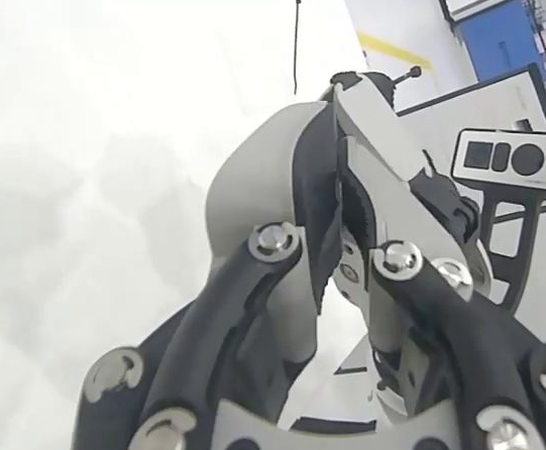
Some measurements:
closer to viewer the spot at (x=508, y=148) vs the spot at (x=324, y=71)	the spot at (x=508, y=148)
shallower of the spot at (x=39, y=58) and the spot at (x=483, y=6)	the spot at (x=39, y=58)
farthest of the spot at (x=203, y=23) and the spot at (x=55, y=146)	the spot at (x=203, y=23)
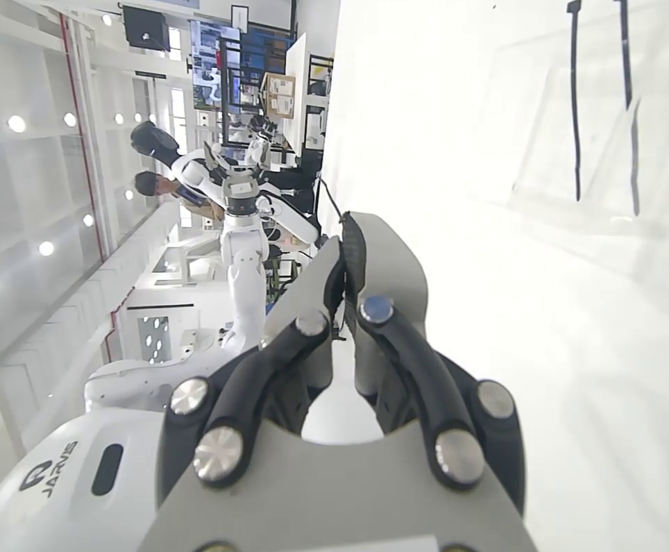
closer to viewer the spot at (x=409, y=290) vs the spot at (x=66, y=378)	the spot at (x=409, y=290)
shallower of the spot at (x=404, y=288) and the spot at (x=205, y=285)	the spot at (x=404, y=288)
farthest of the spot at (x=141, y=138) and the spot at (x=642, y=15)	the spot at (x=141, y=138)
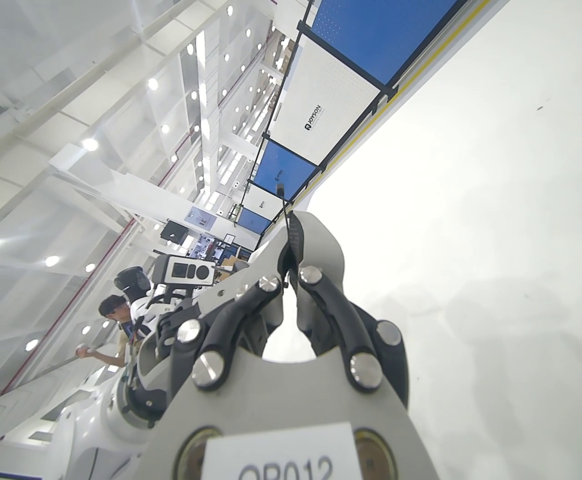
closer to viewer the spot at (x=476, y=11) vs the spot at (x=257, y=176)	the spot at (x=476, y=11)
shallower of the spot at (x=132, y=272) and the spot at (x=238, y=61)	the spot at (x=132, y=272)
farthest of the spot at (x=430, y=394) and the spot at (x=192, y=40)	the spot at (x=192, y=40)
